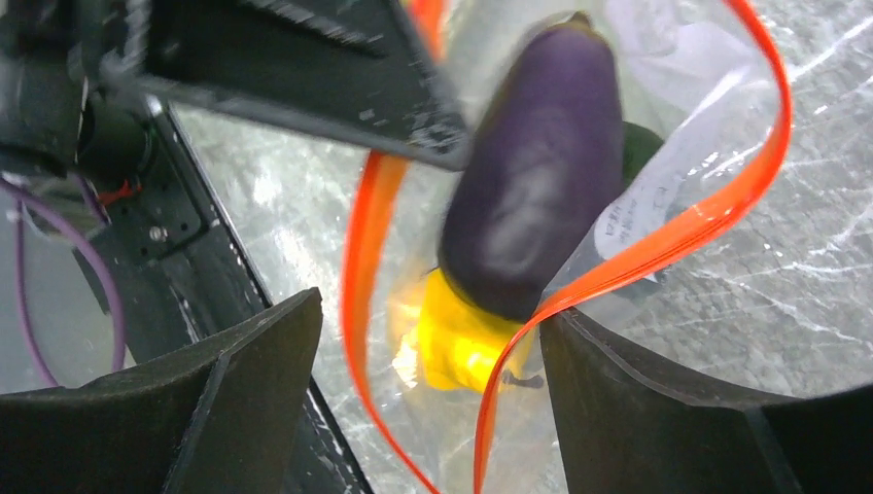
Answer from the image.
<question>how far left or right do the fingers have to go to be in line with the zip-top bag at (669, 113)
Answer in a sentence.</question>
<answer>My estimate is 7.3in right.</answer>
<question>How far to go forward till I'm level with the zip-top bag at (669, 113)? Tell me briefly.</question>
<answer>Looks like 9.0in.</answer>
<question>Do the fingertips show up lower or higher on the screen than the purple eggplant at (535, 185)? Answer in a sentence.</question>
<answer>The fingertips are lower in the photo.</answer>
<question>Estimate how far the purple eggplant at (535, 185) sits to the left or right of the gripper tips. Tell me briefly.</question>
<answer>Roughly 1.7in right for the purple eggplant at (535, 185).</answer>
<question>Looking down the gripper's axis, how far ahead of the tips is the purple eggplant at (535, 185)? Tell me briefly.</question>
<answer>Still 2.1in.</answer>
